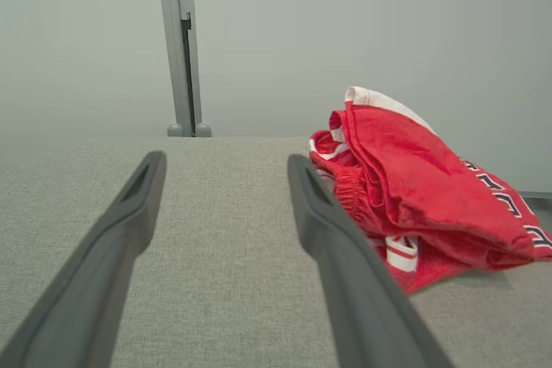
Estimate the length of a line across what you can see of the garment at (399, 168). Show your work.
Real size ≈ 17.7 cm
Edge pixels: (345, 103), (484, 269)
Size in the image = √((484 − 345)² + (269 − 103)²) = 217 px
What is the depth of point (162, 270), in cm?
25.6
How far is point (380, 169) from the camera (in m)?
0.25
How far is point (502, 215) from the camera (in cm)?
23.7
